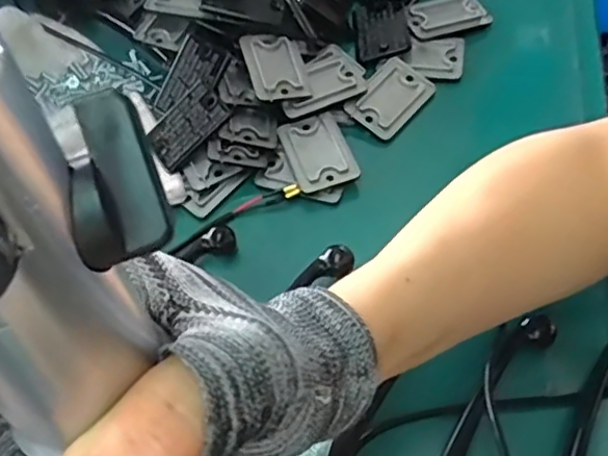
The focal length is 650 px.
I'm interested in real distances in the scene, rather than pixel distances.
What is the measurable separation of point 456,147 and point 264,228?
0.130 meters

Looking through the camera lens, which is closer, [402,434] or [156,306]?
[156,306]

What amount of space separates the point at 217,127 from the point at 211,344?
0.273 metres

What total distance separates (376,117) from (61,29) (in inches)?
9.53

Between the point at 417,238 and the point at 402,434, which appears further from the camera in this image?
the point at 402,434

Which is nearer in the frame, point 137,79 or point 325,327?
point 325,327

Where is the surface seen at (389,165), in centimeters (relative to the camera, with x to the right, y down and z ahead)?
(5.1, -3.8, 41.0)

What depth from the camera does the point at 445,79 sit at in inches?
16.87

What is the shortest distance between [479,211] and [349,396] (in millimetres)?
103

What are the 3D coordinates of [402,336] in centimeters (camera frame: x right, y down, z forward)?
(3.2, 3.6, 21.3)

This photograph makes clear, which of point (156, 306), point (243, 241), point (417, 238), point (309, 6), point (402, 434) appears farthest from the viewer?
point (309, 6)

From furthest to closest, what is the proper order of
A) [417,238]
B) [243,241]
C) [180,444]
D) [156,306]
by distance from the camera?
[243,241]
[417,238]
[156,306]
[180,444]

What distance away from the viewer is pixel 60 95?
1.446 ft

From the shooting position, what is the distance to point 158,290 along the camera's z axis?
0.153 metres

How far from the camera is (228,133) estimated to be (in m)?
0.392

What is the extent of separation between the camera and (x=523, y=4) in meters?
0.462

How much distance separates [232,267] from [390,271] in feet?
0.576

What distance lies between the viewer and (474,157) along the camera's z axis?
41.7 cm

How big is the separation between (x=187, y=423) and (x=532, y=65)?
14.98 inches

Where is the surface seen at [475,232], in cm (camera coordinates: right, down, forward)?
(6.4, 0.2, 25.3)

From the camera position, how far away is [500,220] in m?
0.258

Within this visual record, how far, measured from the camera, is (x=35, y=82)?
0.445m

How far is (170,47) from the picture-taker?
429mm
